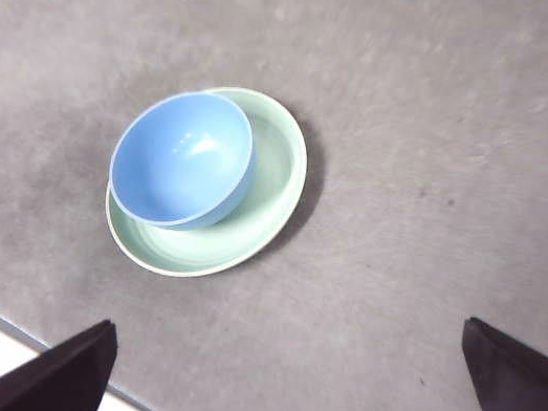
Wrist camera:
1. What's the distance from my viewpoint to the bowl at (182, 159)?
47.9 cm.
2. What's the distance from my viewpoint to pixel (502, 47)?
44.7 cm.
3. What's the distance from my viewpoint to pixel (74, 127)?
56.1 cm.
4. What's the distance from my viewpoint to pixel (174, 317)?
41.8 cm.
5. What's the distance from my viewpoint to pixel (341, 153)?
44.4 cm.
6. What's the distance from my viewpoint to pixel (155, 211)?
44.0 cm.
